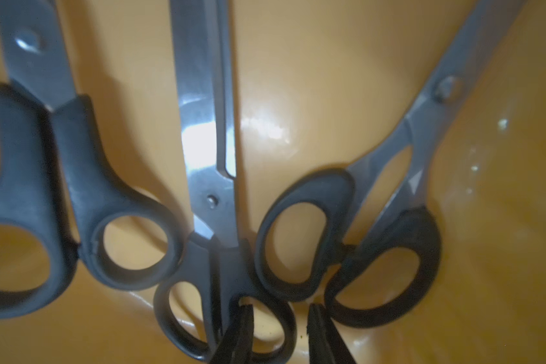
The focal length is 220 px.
Query: Robot, how far are your fingertips from the black-handled scissors at x=47, y=130? Use mm. Answer in JSON.
Result: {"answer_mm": 102}
Query: sideways offset the black scissors at x=217, y=264 vs gripper
Use mm. Answer in JSON. Use signs: + is right.
Result: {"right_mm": -28}
Query: up or down in the picture so the gripper points at the black scissors at x=217, y=264
Answer in JSON.
Result: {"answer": "up"}
Query: How far off is the black scissors at x=217, y=264 from whoever took this picture? Use mm. Answer in JSON.
Result: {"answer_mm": 93}
